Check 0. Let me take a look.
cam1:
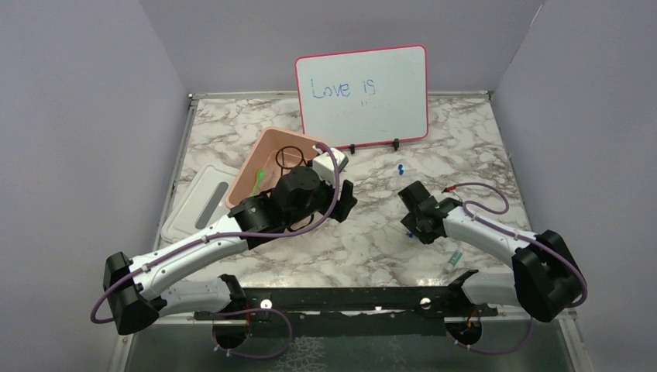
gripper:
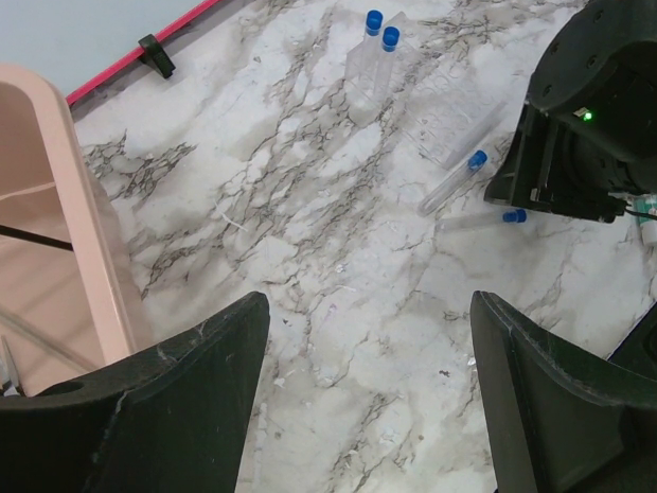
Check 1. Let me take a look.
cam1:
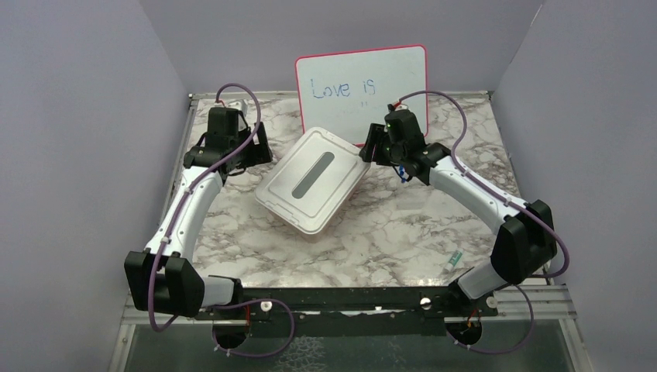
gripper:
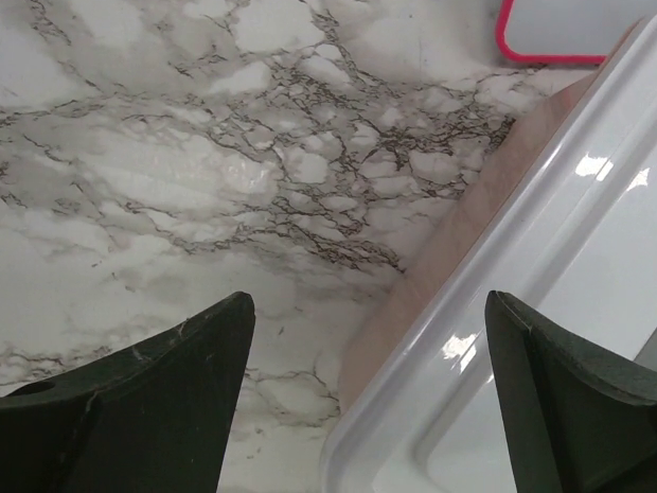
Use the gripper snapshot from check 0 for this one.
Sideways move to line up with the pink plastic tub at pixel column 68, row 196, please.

Maybe 6.0 in left.

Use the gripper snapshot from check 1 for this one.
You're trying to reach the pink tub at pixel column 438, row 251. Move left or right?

The answer is right.

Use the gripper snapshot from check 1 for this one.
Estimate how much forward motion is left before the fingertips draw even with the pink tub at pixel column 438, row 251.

5.2 in forward.

